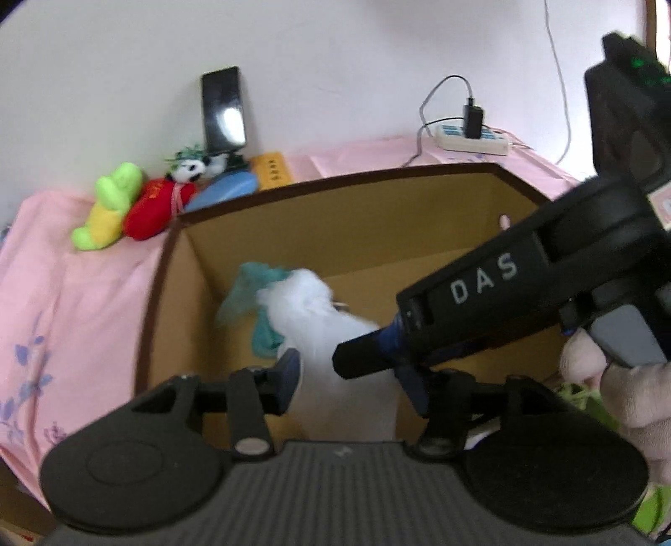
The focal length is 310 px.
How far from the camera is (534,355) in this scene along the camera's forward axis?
0.758 ft

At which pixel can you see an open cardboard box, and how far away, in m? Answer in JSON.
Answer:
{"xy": [378, 185], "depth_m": 0.256}

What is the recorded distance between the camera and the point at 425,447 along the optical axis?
0.060m

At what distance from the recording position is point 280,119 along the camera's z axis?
21.07 inches

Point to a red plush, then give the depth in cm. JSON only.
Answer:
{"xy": [159, 206], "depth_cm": 41.0}

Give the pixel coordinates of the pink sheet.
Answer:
[63,294]

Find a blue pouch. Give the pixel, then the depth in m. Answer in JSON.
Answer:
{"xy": [227, 189], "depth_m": 0.405}

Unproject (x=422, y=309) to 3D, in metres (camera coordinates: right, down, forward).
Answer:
(0.020, 0.008, 0.084)

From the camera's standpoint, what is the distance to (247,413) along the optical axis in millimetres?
74

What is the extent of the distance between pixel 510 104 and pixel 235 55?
2.176 feet

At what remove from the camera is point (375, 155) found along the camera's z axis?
0.559 metres

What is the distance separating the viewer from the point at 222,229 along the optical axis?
0.247 m

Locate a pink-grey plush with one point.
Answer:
(621,387)

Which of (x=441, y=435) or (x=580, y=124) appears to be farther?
(x=580, y=124)

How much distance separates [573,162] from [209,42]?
1138mm

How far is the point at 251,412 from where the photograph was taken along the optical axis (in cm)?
7.4

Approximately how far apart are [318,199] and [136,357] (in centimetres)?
18.2

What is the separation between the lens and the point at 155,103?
1.393 ft

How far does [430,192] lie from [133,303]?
13.68 inches

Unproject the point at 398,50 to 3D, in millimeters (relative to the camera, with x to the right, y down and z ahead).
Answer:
(102, -458, 501)

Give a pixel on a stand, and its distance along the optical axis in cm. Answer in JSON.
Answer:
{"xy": [236, 161], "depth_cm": 52.0}

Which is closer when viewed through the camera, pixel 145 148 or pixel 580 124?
pixel 145 148
